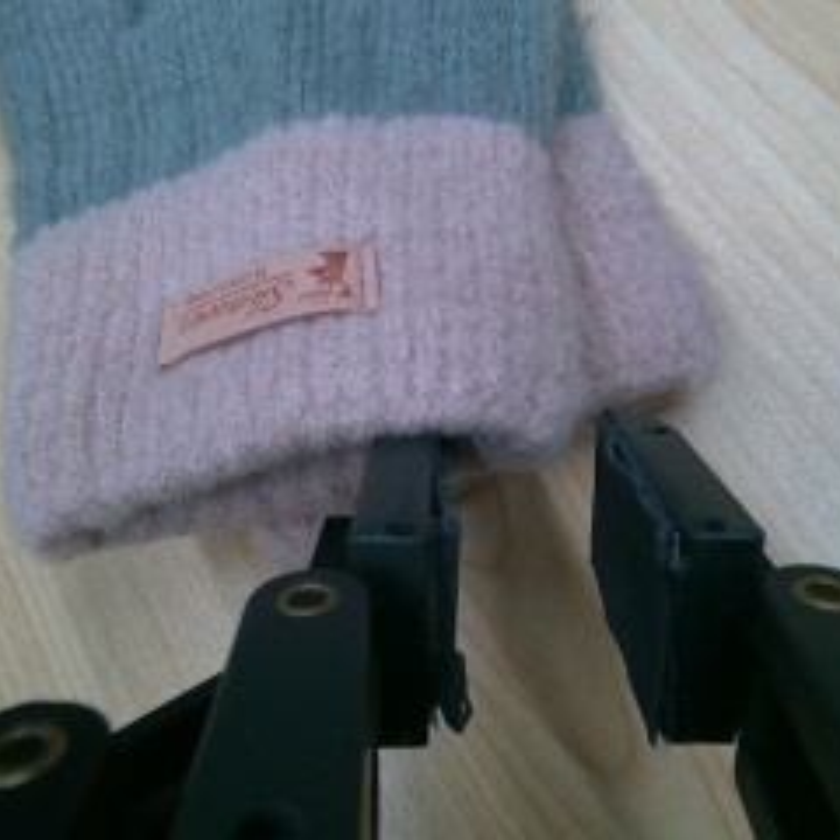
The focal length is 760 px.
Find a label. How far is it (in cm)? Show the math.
Position in the image: (316, 281)
Opposite edges: (161, 329), (377, 270)
Span in the image = sqrt((377 - 161)**2 + (329 - 270)**2) = 224 px
Real span ~ 3.4 cm
Distance = focal length * real span / span in the image = 760 * 3.4 / 224 = 11.5 cm
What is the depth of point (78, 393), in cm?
11.4
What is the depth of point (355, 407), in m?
0.100
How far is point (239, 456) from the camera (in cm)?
10.6
